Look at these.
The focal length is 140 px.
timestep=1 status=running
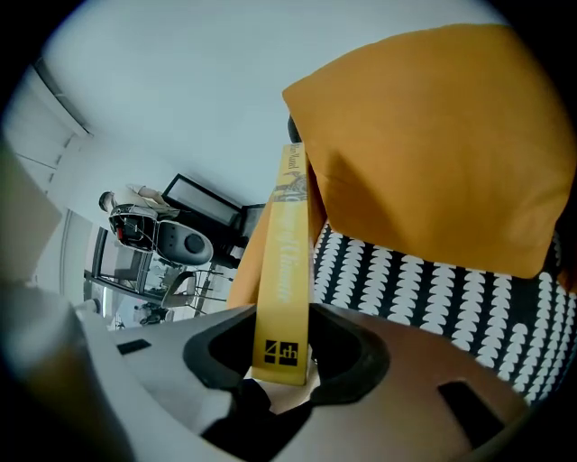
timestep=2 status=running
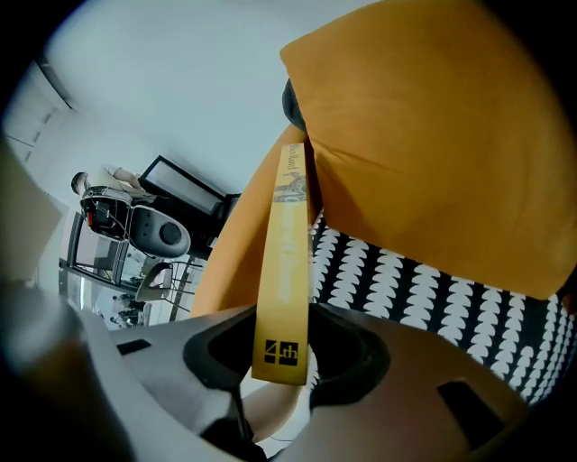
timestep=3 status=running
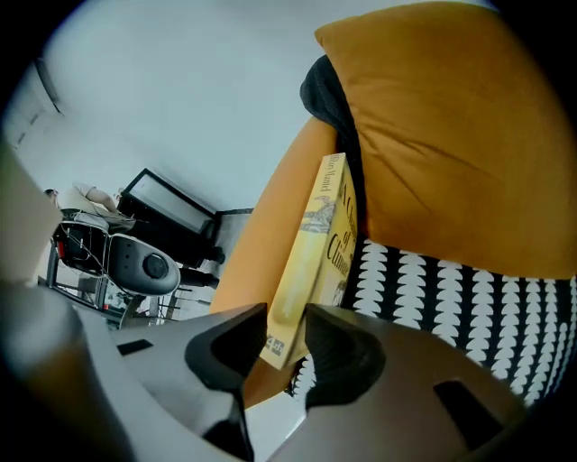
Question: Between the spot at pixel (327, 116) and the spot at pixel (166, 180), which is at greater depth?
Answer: The spot at pixel (166, 180).

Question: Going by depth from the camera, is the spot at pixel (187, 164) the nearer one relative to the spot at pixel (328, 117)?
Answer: No.

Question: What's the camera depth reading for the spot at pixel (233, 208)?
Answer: ~120.2 cm.

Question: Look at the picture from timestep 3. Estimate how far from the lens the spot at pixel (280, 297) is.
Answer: ~12.2 cm.

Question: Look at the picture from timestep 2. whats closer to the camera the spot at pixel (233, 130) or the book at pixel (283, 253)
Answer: The book at pixel (283, 253).

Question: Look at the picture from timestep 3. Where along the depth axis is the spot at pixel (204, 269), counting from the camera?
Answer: ~127.2 cm.

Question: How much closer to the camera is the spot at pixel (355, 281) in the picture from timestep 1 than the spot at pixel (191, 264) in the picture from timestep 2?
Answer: 126.3 cm.

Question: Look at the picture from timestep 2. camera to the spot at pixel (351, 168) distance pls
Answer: ~17.7 cm.

